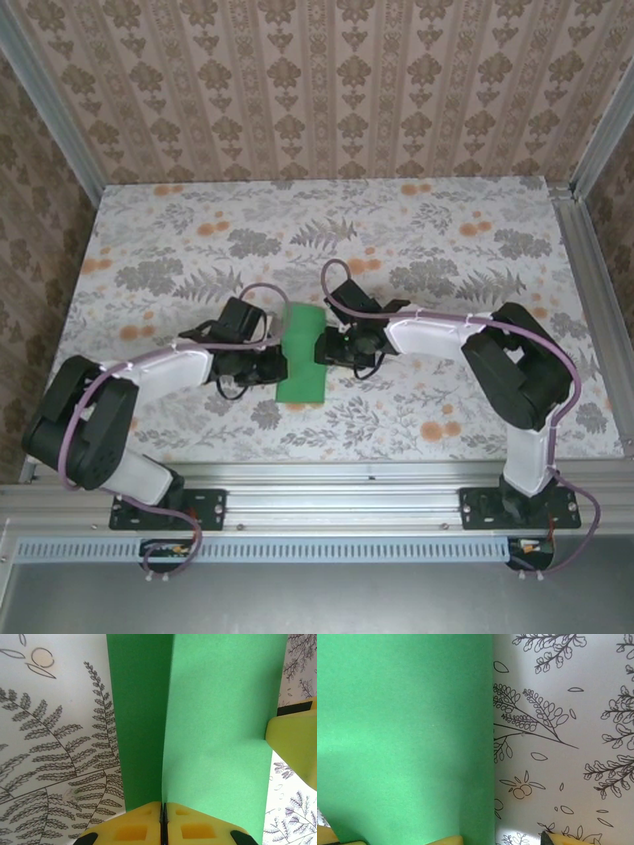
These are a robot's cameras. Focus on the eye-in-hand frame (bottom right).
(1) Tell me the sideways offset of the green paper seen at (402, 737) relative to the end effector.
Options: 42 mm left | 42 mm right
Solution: 42 mm left
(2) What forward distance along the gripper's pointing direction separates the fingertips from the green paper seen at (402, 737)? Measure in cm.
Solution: 1.8 cm
